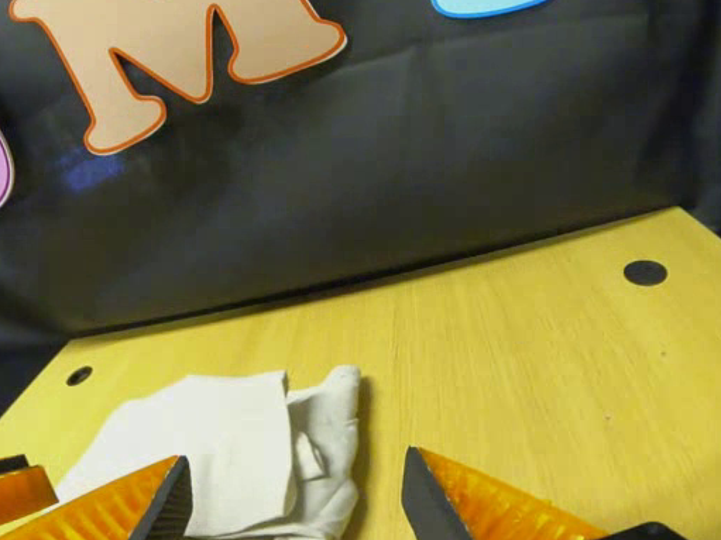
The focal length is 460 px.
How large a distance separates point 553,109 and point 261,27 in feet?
1.331

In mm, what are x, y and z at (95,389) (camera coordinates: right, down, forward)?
(-400, 212, 586)

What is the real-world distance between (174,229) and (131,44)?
0.316 meters

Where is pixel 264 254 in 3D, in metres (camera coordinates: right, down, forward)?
(-0.144, -0.027, 0.671)

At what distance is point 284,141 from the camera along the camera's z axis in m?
0.578

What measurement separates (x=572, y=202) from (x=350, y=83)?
0.376m

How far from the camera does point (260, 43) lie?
498 millimetres

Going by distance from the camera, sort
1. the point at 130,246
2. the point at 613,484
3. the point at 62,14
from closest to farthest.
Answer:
the point at 613,484 → the point at 62,14 → the point at 130,246

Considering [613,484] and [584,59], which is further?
[584,59]

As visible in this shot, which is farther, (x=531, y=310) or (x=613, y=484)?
(x=531, y=310)

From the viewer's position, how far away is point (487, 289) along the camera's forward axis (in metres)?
0.567

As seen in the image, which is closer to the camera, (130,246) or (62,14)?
(62,14)

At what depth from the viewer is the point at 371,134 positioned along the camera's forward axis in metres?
0.582

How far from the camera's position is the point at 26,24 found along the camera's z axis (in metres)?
0.410

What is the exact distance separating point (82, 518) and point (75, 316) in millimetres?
766

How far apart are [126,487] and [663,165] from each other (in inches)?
31.21

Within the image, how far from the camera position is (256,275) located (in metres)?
0.692

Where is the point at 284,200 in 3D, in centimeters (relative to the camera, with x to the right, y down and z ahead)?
(-10.5, -11.1, 62.4)

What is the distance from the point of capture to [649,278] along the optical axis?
18.44 inches

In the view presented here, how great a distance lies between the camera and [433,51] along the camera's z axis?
0.524 meters

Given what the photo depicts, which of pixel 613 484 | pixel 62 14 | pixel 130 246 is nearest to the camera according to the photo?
pixel 613 484

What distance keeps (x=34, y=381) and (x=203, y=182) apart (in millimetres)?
543

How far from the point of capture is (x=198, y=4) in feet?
1.491
